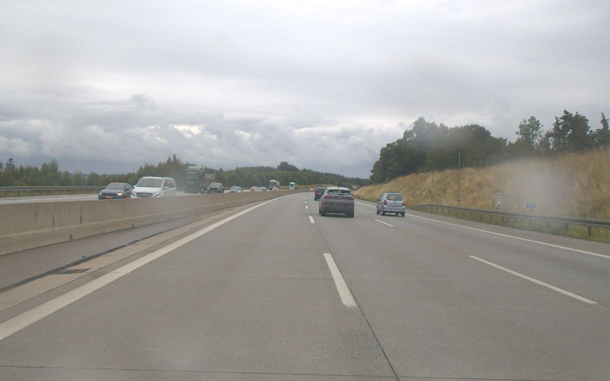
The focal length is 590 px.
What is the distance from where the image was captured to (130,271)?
10056 mm

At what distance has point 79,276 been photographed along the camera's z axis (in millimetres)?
9347

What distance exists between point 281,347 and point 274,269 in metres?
5.13

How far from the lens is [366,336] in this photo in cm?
615

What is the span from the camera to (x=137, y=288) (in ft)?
28.0

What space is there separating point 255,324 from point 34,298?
318 centimetres

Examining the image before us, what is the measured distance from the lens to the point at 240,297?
26.3ft

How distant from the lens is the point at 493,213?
115ft

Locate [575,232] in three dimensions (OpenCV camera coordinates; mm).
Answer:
(11266, 1651, 24535)

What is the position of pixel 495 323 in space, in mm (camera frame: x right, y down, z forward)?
(2245, 1488, 6942)

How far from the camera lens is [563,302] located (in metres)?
8.34

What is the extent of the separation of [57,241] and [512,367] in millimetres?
11594

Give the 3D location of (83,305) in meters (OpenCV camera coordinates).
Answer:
(-2.76, 1.36, 7.28)

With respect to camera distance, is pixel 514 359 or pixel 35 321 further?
pixel 35 321

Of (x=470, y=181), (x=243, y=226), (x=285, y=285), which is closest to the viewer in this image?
(x=285, y=285)

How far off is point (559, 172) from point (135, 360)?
40.6 meters

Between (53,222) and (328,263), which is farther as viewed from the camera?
(53,222)

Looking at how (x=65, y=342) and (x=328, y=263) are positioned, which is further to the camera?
(x=328, y=263)

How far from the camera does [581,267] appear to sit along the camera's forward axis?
12.6 meters

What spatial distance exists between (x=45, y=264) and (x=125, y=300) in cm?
403

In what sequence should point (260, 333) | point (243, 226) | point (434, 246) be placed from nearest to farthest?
point (260, 333) → point (434, 246) → point (243, 226)

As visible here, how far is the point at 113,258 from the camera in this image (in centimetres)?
1199

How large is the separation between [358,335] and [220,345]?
1.48 m
